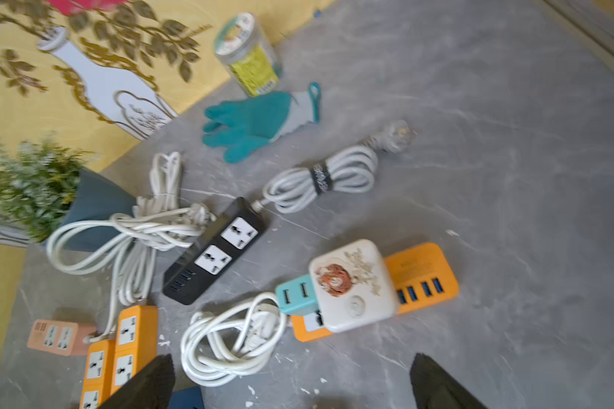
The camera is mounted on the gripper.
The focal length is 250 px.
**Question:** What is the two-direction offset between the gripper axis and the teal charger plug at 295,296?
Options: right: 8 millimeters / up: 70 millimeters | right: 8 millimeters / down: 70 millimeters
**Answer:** right: 8 millimeters / down: 70 millimeters

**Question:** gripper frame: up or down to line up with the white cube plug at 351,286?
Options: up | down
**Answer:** down

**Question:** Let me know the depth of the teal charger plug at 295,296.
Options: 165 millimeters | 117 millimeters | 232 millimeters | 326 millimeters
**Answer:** 232 millimeters

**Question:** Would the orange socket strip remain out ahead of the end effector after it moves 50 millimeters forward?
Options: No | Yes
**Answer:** Yes

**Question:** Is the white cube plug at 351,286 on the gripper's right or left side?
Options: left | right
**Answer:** right

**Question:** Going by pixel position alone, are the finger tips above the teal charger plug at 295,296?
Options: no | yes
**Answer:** no

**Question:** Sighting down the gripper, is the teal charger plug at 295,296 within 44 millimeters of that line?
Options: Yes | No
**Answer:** No

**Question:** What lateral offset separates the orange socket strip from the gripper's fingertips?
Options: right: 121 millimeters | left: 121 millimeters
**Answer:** right: 121 millimeters

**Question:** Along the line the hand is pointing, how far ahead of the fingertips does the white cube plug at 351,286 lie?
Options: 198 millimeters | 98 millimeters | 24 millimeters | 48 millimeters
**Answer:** 98 millimeters

